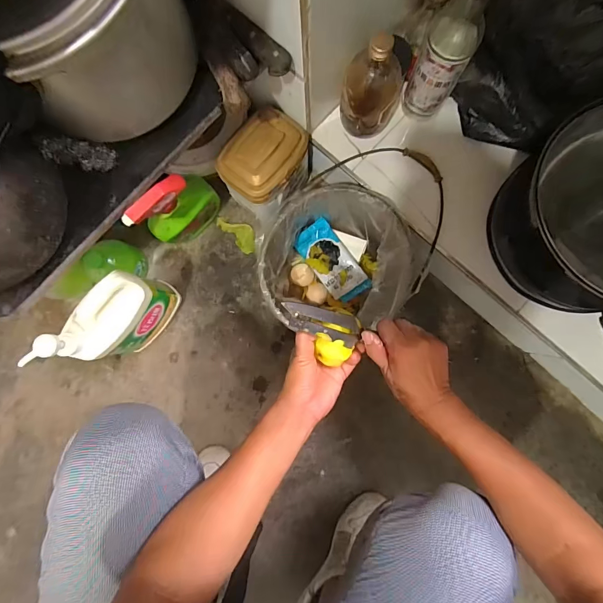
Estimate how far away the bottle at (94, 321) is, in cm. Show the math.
Endpoints: (18, 365), (180, 295)
Actual size ≈ 28.7 cm
Size in the image = sqrt((180 - 18)^2 + (365 - 295)^2) = 176 px
Focal length ≈ 360 px
Depth = focal length * actual size / size in the image = 360 * 28.7 / 176 = 58.7 cm
